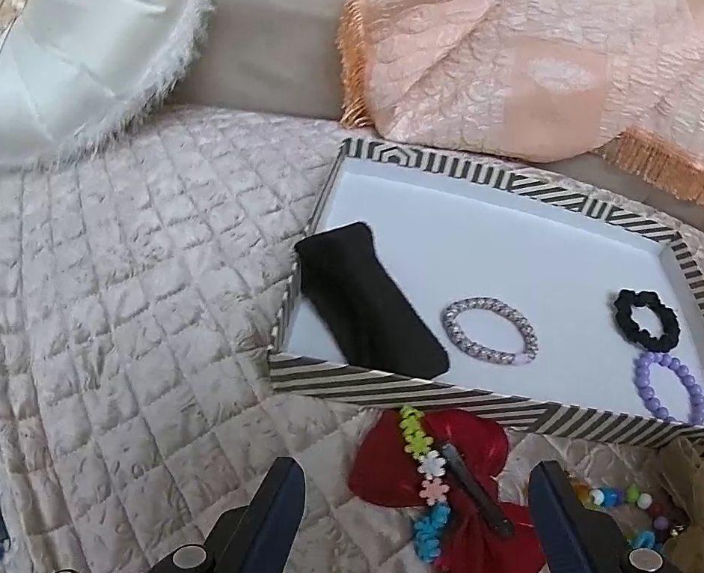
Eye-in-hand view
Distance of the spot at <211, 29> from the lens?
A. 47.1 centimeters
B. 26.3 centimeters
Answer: A. 47.1 centimeters
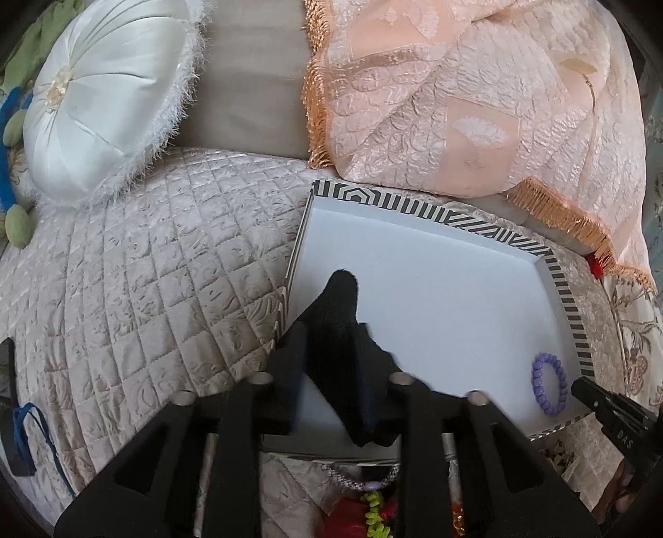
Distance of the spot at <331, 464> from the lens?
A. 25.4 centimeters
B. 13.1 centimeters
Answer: B. 13.1 centimeters
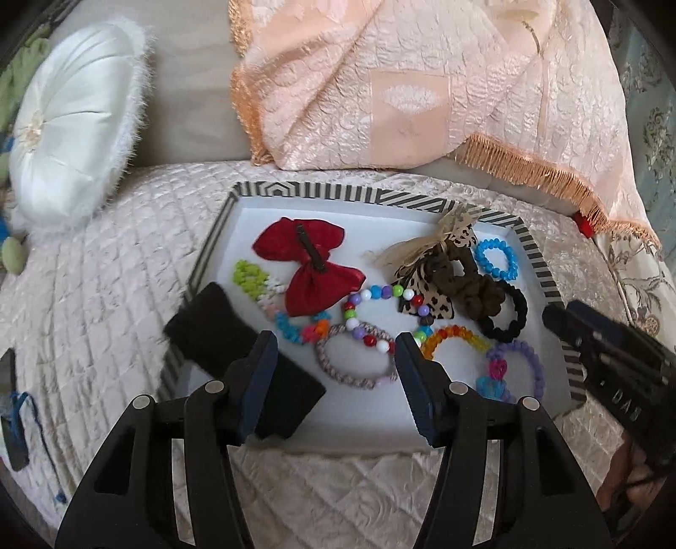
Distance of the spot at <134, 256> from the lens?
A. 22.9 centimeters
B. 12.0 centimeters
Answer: A. 22.9 centimeters
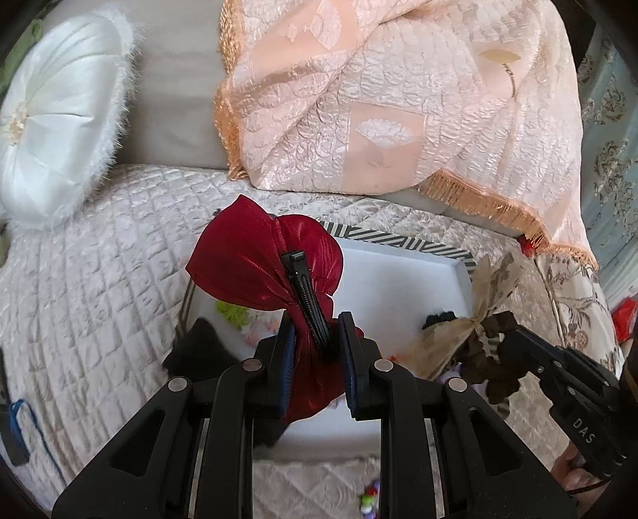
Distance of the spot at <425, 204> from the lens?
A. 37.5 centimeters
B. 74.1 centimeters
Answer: A. 37.5 centimeters
